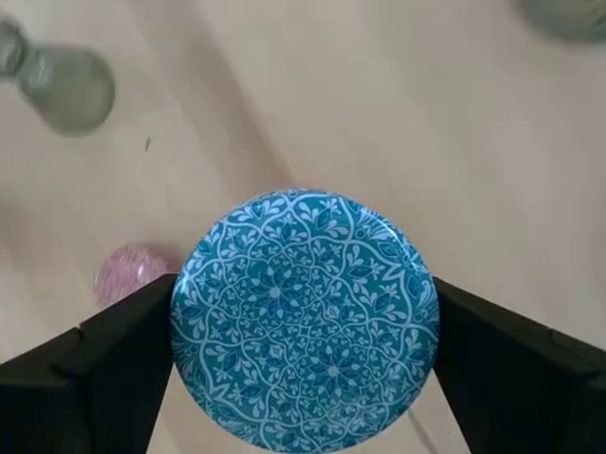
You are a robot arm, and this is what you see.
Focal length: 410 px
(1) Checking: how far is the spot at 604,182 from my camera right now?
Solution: around 18.0 cm
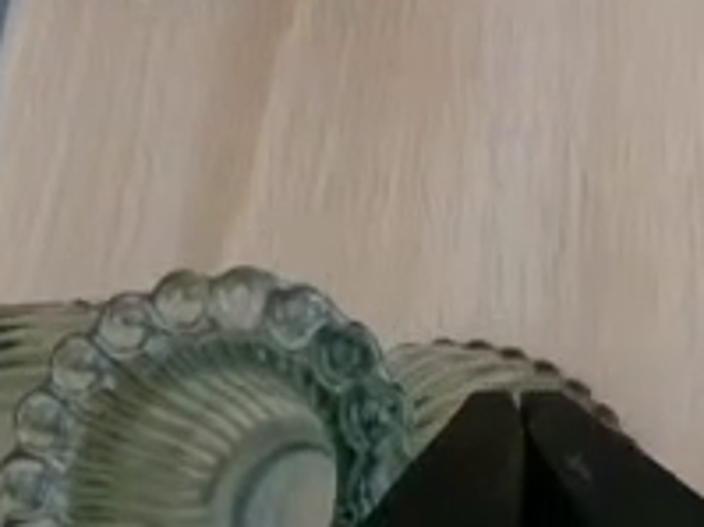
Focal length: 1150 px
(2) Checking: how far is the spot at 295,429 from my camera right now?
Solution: around 11.2 cm
